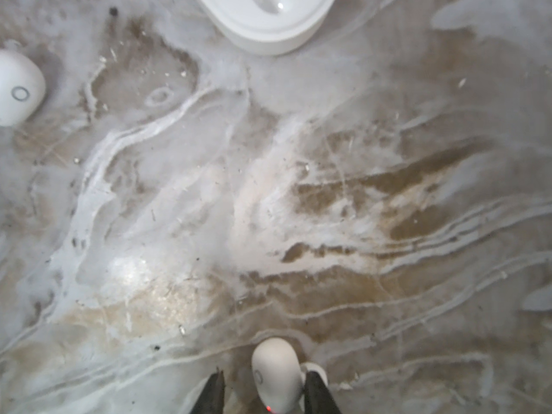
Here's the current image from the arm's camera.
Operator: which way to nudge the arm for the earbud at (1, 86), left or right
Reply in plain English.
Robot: Compared with the jaws, the earbud at (1, 86) is off to the left.
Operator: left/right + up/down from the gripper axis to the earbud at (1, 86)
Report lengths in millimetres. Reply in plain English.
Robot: The in-plane displacement from the gripper axis to the earbud at (1, 86) amounts to 74 millimetres left and 83 millimetres up.
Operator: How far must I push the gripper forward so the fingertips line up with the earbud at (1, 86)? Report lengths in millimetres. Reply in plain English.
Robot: Moving straight along its axis, the tool tip reaches the level of the earbud at (1, 86) after 30 millimetres.
